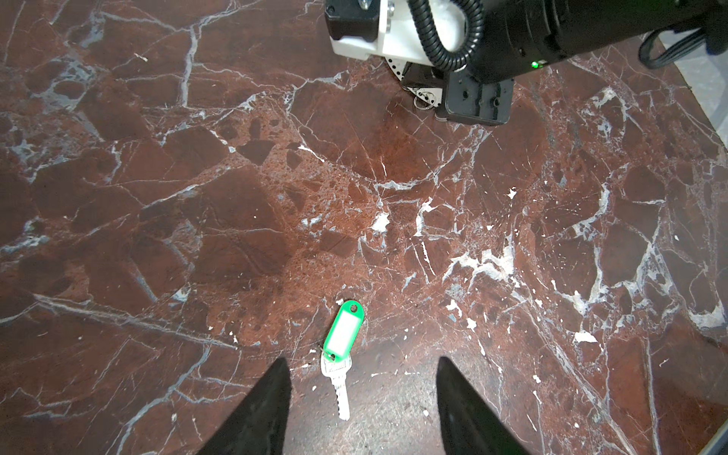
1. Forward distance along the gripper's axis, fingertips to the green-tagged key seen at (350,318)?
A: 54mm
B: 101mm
B
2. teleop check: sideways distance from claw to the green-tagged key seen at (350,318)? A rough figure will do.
9mm left
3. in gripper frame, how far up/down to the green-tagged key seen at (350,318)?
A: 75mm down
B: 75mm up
A
